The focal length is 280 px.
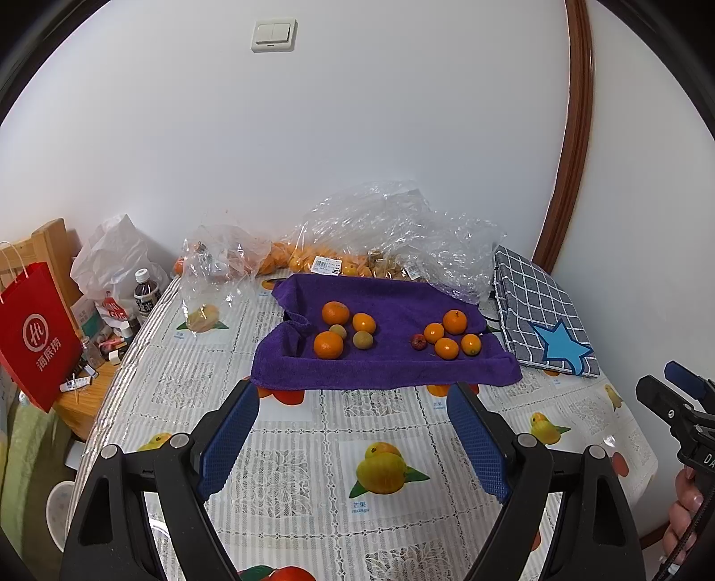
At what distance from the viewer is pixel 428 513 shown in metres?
0.21

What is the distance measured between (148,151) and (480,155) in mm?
800

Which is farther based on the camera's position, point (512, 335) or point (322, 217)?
point (322, 217)

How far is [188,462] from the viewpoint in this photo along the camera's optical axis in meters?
0.06

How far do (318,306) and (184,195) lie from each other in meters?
0.43

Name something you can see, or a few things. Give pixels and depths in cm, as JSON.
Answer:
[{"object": "bottle", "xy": [146, 295], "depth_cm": 43.4}]

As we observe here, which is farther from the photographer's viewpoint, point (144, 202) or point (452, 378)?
point (144, 202)

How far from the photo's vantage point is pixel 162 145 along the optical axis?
0.43 meters

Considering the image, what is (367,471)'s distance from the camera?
9.81 inches

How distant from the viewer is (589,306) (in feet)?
1.75

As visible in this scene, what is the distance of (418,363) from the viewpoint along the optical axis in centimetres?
33.9

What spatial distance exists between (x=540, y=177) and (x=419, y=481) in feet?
2.60

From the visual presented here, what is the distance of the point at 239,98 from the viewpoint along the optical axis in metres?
0.41

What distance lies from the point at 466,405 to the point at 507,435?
0.077ft

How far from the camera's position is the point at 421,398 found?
1.118ft

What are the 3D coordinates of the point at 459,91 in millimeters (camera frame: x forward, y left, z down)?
(445, -243, -499)

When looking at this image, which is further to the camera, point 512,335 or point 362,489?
point 512,335

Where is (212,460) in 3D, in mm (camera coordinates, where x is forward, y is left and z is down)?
(67, 43, 46)
